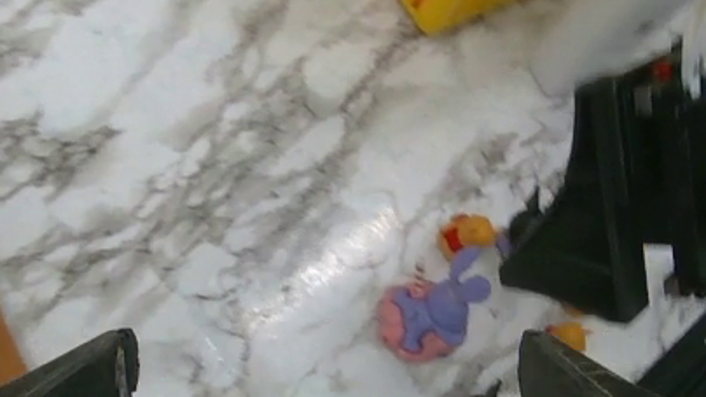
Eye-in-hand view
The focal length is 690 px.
Input: right of the claw: the toy at (x=422, y=313)? Return a boolean.
Output: True
Input: how far forward along the gripper's pointing direction is the toy at (x=422, y=313) relative to the finger tips
Tell me briefly.
Output: That'd be 188 mm.
